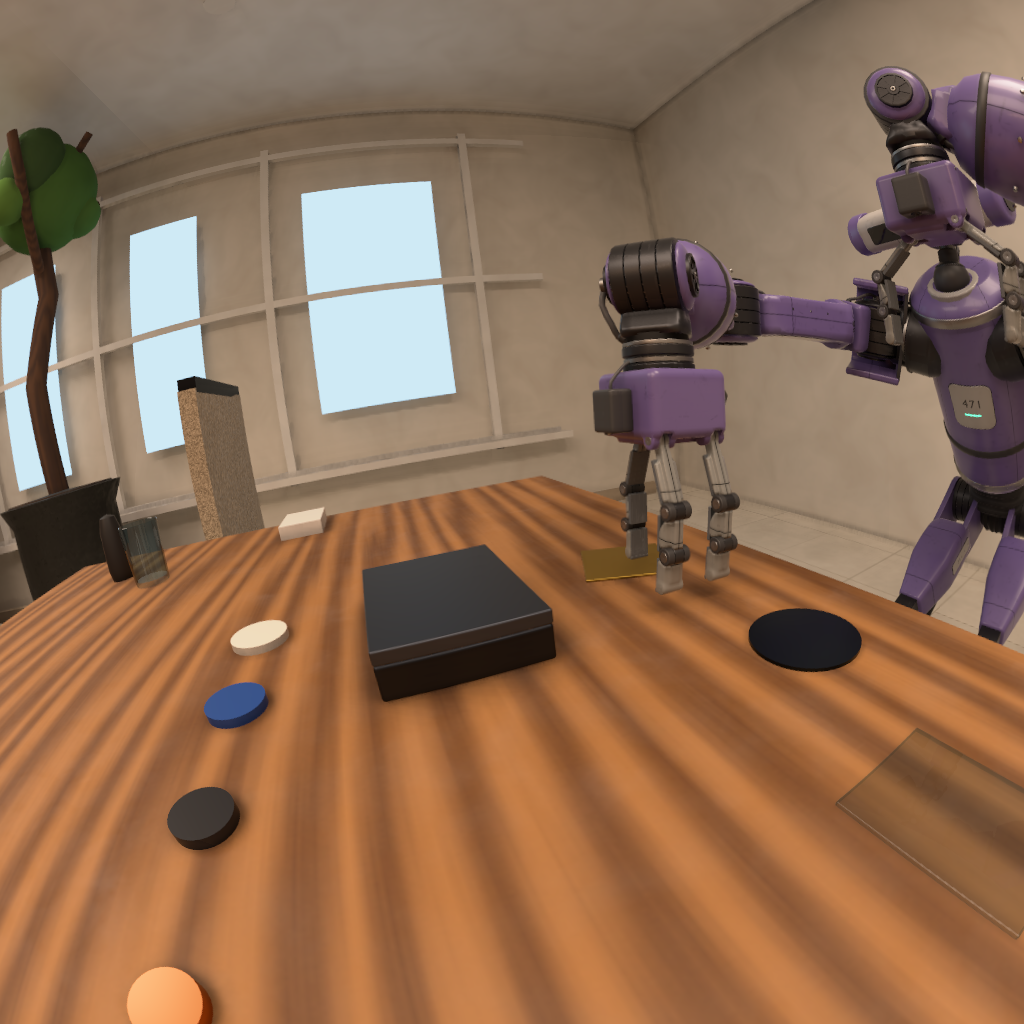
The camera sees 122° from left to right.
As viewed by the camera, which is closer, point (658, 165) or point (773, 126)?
point (773, 126)

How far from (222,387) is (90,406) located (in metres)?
2.697

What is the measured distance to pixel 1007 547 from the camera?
1.914ft

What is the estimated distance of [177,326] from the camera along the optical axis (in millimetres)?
2582

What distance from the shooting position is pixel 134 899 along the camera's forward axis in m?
0.126

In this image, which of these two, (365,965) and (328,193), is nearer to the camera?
(365,965)

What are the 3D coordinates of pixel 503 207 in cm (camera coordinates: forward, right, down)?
(324.2, -6.7, -238.4)

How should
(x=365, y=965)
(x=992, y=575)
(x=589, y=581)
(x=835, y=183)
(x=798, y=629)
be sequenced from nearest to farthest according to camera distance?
(x=365, y=965) < (x=798, y=629) < (x=589, y=581) < (x=992, y=575) < (x=835, y=183)

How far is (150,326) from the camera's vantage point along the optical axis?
251.1cm

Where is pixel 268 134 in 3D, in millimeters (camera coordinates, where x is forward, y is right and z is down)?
(2535, -1863, -2887)

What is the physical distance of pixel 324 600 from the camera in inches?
19.71

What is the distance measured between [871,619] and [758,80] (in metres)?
3.725

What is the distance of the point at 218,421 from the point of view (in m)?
1.124

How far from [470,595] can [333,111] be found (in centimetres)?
405.5

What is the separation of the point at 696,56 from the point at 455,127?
1970 mm

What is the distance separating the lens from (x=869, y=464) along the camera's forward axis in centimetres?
228.7

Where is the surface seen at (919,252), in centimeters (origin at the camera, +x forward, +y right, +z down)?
(158.6, 211.0, -134.4)

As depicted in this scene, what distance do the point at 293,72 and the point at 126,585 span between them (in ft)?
11.169

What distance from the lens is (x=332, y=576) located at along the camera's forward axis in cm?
57.7

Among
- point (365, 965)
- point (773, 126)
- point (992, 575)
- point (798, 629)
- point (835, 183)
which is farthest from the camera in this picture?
point (773, 126)

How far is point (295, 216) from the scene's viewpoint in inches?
109.65

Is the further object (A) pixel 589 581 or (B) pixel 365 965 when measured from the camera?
(A) pixel 589 581

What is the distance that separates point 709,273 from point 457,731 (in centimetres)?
44.8
